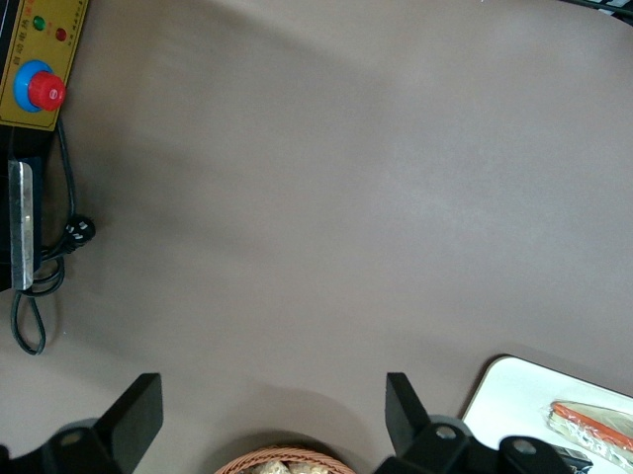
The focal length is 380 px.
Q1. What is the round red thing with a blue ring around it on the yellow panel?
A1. It is a red push button, which looks like an emergency stop.

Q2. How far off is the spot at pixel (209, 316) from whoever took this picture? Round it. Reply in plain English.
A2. The depth of the spot at pixel (209, 316) is 54 cm.

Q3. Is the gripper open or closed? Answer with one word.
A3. Open

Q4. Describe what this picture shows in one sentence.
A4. A robot gripper's two black fingers hang over a plain light grey surface, with a yellow and black control box and a coiled black cable at the left, a wicker basket at the bottom, and a white tray holding a wrapped item at the lower right.

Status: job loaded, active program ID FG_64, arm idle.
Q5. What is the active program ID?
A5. It is FG_64.

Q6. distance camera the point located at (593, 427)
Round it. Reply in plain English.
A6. Measured from the camera, the point located at (593, 427) is 51 cm away.

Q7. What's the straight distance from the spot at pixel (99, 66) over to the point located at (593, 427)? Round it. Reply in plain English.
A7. The straight-line distance between the spot at pixel (99, 66) and the point located at (593, 427) is 80 cm.

